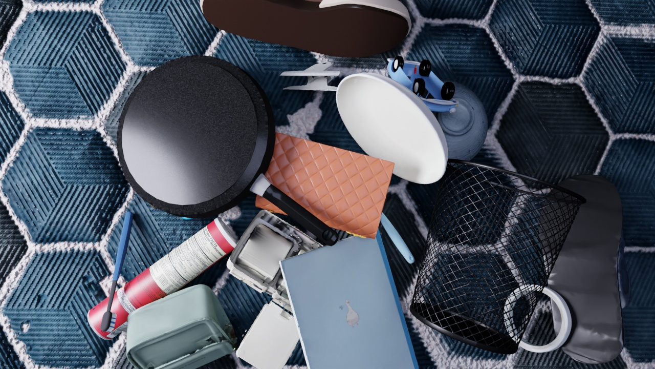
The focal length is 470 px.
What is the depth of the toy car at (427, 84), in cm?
65.6
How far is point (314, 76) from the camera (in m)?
0.652
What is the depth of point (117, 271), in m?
0.630
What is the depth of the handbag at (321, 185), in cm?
66.4
